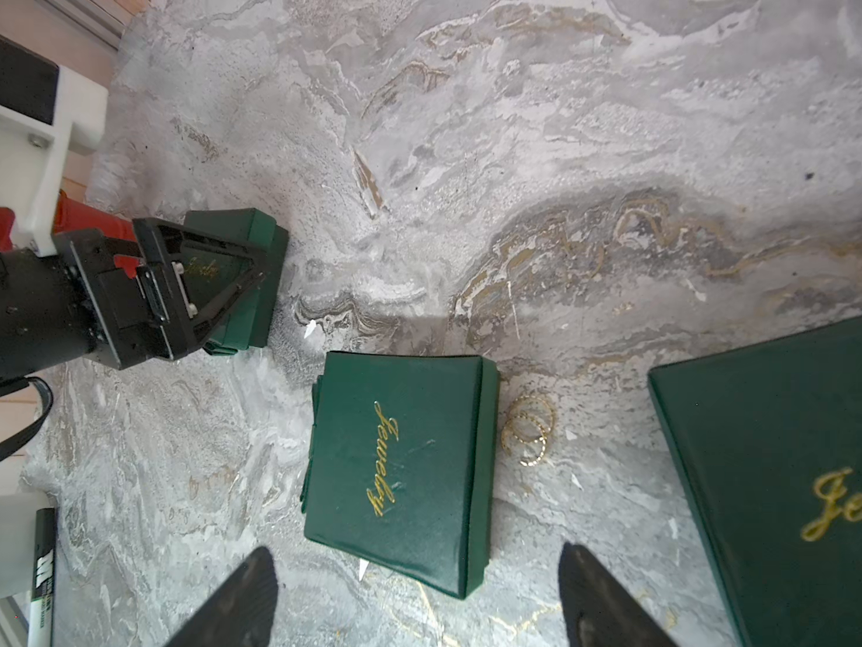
To tow the marble toward the nearer side edge of the picture, do you pull it right?
A. no
B. yes
B
Swiping the marble away from the gripper: left or right, from the camera's view?
A. left
B. right
B
